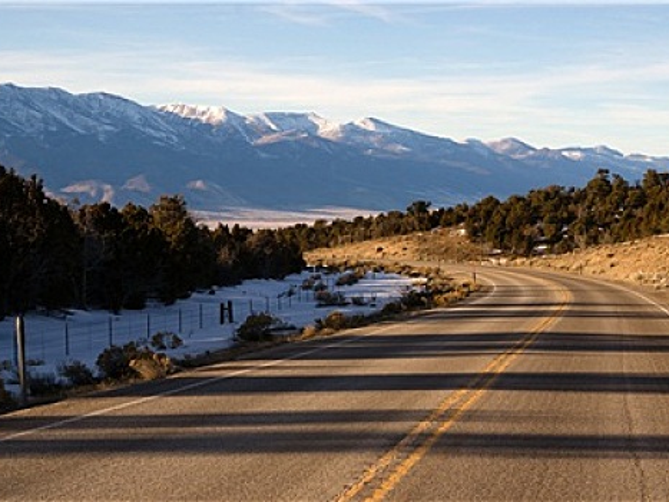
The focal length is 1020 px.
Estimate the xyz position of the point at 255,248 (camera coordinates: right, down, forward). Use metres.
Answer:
(-5.97, -0.16, 77.32)

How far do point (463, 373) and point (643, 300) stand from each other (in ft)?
98.1

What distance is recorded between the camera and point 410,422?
486 inches

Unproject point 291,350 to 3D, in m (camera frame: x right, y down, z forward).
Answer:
(-0.99, 2.31, 23.59)

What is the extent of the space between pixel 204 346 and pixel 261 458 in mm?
19509

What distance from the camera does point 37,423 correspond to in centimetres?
1279

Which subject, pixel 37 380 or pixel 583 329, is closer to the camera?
pixel 37 380

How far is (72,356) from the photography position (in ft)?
92.1

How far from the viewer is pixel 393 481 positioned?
9.12 metres

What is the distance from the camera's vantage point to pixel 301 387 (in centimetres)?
1601

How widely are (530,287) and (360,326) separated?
87.3ft

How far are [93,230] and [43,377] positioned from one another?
26282 mm

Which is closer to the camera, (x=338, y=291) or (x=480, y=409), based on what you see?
(x=480, y=409)

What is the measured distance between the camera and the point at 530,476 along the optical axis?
9.33 m

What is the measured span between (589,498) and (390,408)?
5.24 meters

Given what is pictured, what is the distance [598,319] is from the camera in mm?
33304

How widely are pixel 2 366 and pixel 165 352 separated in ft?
15.6

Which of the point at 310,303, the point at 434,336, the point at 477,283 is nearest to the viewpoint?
the point at 434,336

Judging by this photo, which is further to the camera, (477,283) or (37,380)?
(477,283)

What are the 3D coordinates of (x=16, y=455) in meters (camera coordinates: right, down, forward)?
(-3.28, 2.11, 10.57)

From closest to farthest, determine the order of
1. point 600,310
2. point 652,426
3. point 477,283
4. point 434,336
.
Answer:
point 652,426 → point 434,336 → point 600,310 → point 477,283

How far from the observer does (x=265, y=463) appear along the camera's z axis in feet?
32.7

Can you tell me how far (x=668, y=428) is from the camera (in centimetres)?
1201
